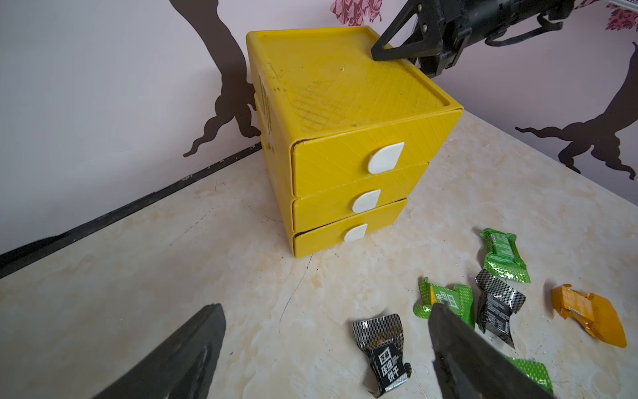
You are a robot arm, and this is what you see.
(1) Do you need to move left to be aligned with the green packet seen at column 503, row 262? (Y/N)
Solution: N
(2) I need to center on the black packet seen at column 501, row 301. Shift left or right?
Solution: Right
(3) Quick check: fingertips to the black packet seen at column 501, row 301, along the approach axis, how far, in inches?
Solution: ~6.3 inches
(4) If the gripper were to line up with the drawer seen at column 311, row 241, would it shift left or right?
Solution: Left
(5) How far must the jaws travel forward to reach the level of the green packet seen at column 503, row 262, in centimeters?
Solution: ~21.6 centimeters
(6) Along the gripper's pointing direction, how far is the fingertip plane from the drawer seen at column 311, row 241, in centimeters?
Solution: ~19.0 centimeters
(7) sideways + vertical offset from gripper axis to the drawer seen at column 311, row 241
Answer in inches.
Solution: Left by 0.6 inches / down by 4.6 inches
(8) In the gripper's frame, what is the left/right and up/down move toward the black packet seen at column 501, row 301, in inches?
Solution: Right by 10.3 inches / down by 7.6 inches
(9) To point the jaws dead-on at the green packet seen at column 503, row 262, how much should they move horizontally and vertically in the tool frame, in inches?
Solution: Right by 11.9 inches / down by 7.0 inches
